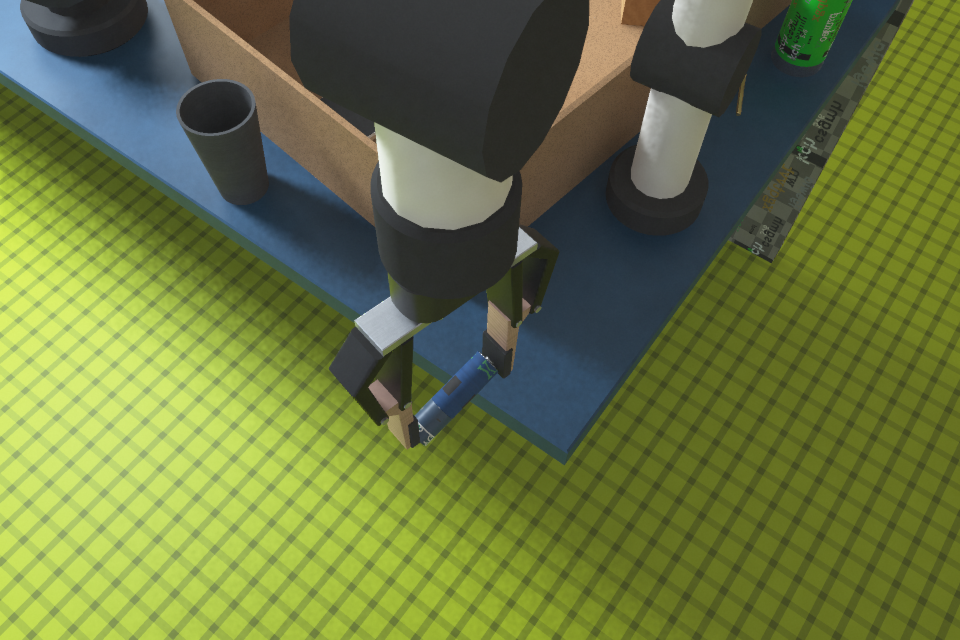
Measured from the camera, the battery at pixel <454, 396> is 20.1 inches away.
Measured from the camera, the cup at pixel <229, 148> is 29.1 inches away.
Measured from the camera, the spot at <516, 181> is 13.9 inches away.
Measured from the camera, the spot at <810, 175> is 52.1 inches away.
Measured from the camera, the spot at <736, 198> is 32.6 inches away.
